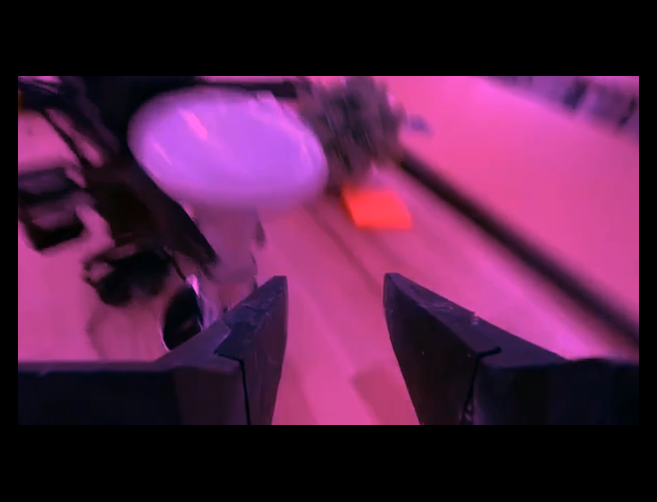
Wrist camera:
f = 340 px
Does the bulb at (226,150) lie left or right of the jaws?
left
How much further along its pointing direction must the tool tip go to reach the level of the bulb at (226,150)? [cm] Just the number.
6.8
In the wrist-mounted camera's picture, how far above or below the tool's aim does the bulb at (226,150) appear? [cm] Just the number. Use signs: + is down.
-3.9
